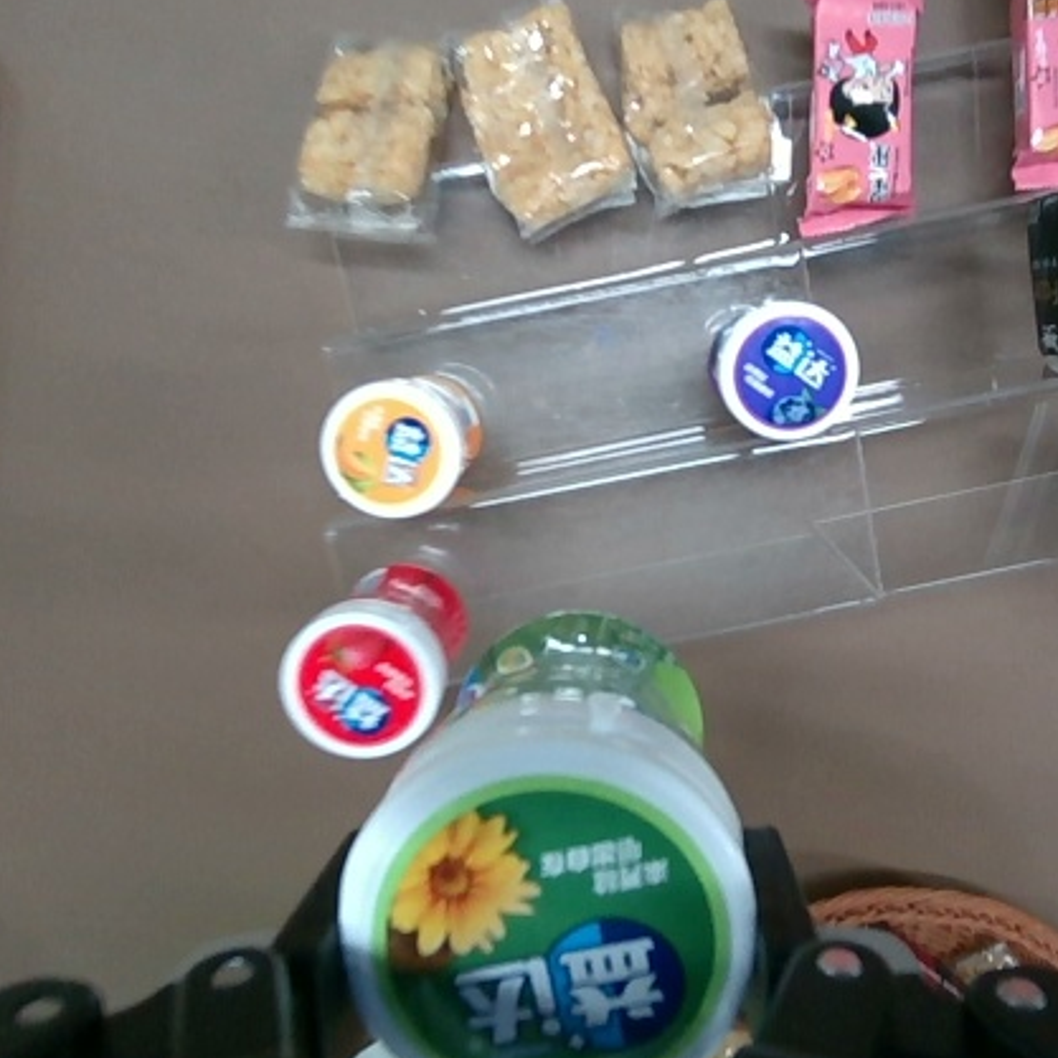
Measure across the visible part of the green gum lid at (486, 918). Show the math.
True size ≈ 5.2 cm
Opposite edges: (340, 931), (752, 897)
Size in pixels = √((752 − 340)² + (931 − 897)²) = 413 px
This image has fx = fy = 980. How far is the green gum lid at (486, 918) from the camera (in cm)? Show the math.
Depth = focal length × true size ÷ size in pixels = 980 × 5.2 ÷ 413 = 12.3 cm
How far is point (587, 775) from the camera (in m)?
0.123
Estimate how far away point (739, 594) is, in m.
0.578
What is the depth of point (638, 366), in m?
0.550
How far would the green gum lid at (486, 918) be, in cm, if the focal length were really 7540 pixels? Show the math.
Depth = focal length × true size ÷ size in pixels = 7540 × 5.2 ÷ 413 = 94.9 cm
